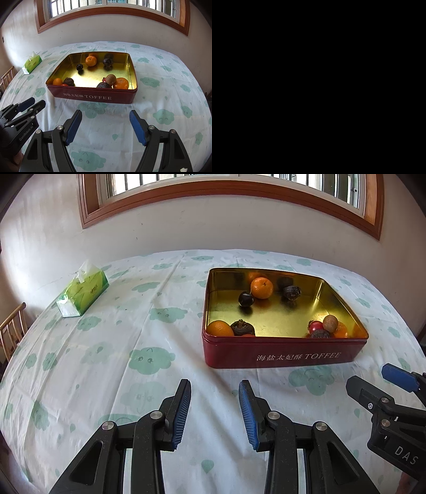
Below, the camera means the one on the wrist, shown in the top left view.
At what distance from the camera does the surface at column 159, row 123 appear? Close to 15.0 cm.
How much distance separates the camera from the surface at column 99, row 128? About 15.5 cm.
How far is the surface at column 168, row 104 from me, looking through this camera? I'd say 18.0 cm.
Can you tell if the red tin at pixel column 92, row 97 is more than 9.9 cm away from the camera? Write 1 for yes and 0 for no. 1
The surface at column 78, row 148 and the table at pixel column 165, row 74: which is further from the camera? The table at pixel column 165, row 74, by depth.
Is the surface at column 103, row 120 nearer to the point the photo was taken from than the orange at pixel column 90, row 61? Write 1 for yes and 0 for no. 1
